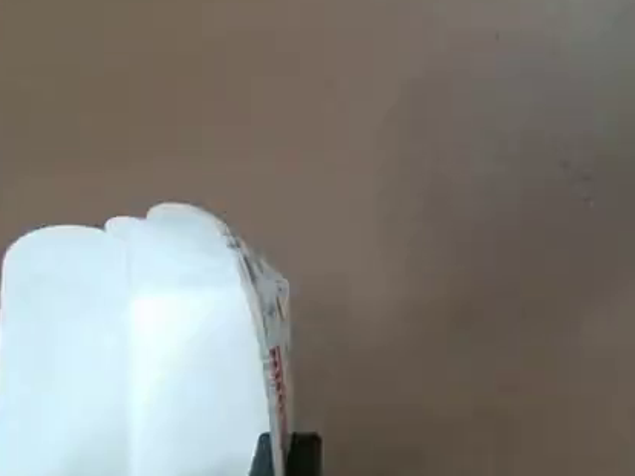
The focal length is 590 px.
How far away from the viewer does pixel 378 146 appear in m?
0.349

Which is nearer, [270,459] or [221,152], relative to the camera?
[270,459]

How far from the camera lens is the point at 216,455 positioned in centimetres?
18.5

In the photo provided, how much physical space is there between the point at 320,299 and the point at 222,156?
10.9cm

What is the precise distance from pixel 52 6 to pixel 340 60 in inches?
8.06

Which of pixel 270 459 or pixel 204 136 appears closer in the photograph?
pixel 270 459

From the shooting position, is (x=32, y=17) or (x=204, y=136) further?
(x=32, y=17)

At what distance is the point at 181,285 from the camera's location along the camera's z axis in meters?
0.195

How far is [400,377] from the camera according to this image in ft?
1.162

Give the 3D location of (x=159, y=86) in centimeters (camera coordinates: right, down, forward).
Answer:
(-10.1, -9.7, 38.4)

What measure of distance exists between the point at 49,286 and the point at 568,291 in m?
0.262

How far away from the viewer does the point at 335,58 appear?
35.3 centimetres

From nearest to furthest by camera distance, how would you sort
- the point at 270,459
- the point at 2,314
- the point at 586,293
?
the point at 270,459
the point at 2,314
the point at 586,293

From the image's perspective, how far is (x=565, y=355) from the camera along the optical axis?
1.075 ft

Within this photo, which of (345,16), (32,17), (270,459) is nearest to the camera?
(270,459)

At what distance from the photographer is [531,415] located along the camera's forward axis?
1.098 ft

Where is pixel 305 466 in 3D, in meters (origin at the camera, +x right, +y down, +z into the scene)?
(-0.003, 0.051, 0.130)

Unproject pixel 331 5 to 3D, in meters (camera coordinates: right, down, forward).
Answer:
(0.008, -0.137, 0.351)

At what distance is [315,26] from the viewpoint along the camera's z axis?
0.354 meters

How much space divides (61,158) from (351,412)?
258 millimetres

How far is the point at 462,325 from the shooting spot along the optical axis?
0.342m

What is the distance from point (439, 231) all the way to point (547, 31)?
12.3cm

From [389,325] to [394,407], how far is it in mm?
51
